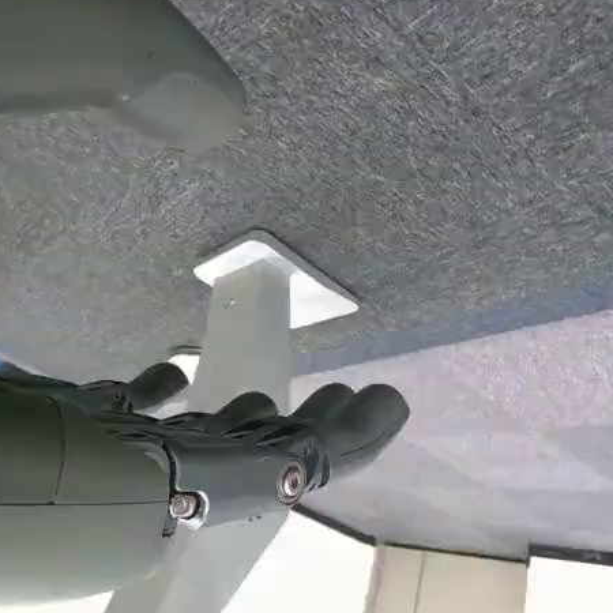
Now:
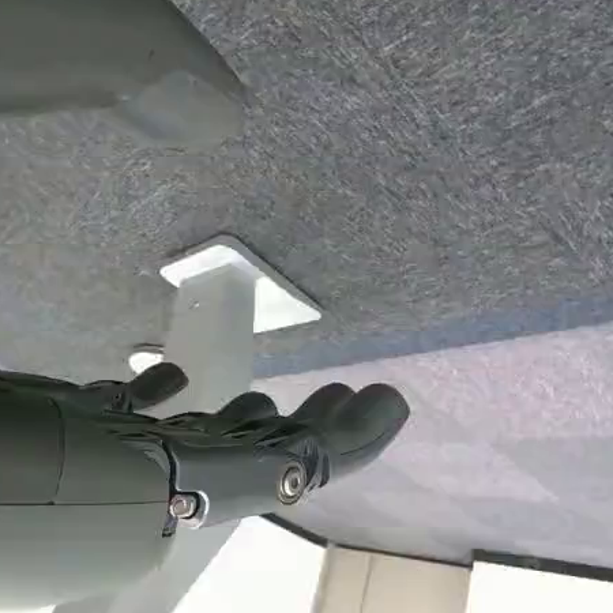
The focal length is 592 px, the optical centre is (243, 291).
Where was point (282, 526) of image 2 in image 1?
[328, 525]
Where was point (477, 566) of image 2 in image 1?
[534, 561]
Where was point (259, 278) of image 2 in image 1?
[293, 272]
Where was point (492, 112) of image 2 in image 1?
[526, 82]
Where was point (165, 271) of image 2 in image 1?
[199, 271]
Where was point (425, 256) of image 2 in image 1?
[463, 239]
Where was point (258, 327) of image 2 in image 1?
[294, 323]
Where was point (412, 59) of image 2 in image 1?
[438, 33]
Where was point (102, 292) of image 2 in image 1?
[138, 295]
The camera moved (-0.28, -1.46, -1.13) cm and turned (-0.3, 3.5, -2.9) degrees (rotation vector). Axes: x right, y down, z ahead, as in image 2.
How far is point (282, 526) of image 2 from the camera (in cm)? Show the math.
Match in image 1: (328, 525)
Lens distortion: small
With the camera's turn undone = (328, 525) rotated by (0.3, -3.5, 2.9) degrees = (280, 523)
Shift in y = 523 - 526 = -3 px, too small to triangulate
Depth ~ 314.6 cm
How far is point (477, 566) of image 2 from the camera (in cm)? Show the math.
Match in image 1: (534, 561)
Lens distortion: small
With the camera's turn undone = (534, 561) rotated by (0.3, -3.5, 2.9) degrees = (476, 563)
Shift in y = 563 - 566 = -3 px, too small to triangulate
Depth ~ 245.2 cm
